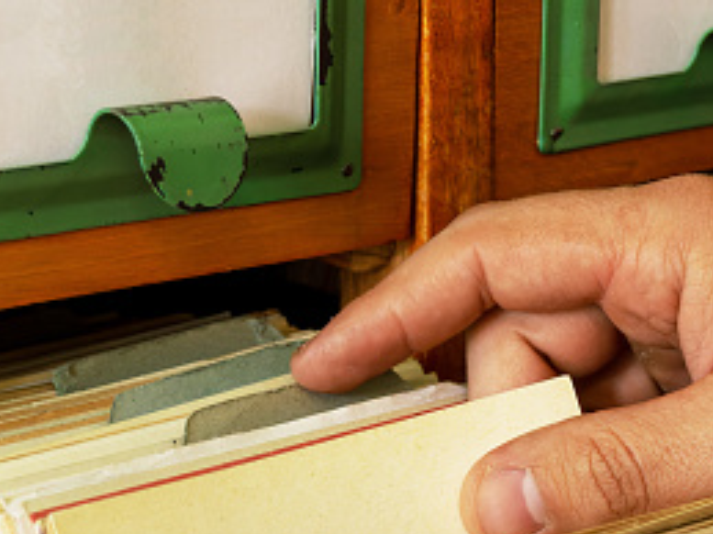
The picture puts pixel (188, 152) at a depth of 64.0cm.
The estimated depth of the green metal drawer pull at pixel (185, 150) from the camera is 64.0cm.
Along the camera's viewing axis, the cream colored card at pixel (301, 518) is 59.0cm out.
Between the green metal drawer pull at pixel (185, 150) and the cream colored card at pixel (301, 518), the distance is 10.2cm.
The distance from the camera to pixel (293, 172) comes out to 68.1cm.
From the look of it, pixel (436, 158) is 71.0cm from the camera.
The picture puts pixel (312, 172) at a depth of 68.5cm.
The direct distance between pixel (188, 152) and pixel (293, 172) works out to 4.6cm.
